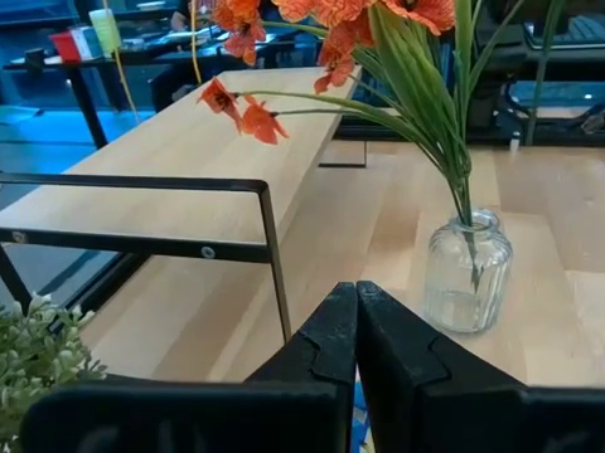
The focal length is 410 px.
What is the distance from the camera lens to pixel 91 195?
11.26 inches

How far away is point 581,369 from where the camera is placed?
300 millimetres

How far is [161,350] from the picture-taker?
35.5 centimetres

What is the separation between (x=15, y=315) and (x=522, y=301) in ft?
1.231

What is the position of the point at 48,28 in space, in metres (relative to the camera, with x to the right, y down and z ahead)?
(-1.998, -1.562, 3.203)

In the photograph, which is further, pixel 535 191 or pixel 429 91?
pixel 535 191

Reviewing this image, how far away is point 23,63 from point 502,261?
8.706 feet

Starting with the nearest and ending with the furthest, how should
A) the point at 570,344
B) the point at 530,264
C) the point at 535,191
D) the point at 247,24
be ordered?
the point at 247,24 → the point at 570,344 → the point at 530,264 → the point at 535,191

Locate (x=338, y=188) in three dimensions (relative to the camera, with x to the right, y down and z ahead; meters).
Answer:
(0.051, -0.054, 0.577)

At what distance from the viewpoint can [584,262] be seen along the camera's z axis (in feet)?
1.305

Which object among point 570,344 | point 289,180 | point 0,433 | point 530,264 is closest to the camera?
point 0,433

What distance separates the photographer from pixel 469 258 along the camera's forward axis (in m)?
0.304

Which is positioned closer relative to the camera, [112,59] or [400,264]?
[400,264]

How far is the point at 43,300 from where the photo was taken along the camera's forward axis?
203mm

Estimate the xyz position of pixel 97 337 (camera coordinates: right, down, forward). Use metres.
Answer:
(-0.189, 0.103, 0.375)

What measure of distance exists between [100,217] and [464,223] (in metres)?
0.253

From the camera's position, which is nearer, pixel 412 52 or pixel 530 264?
pixel 412 52

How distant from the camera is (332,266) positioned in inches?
17.02

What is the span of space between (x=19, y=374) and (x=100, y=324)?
0.250 m

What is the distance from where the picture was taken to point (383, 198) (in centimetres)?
54.1

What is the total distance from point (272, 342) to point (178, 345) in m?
0.084

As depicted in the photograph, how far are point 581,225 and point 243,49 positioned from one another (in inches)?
16.73

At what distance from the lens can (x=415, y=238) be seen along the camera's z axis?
457 mm
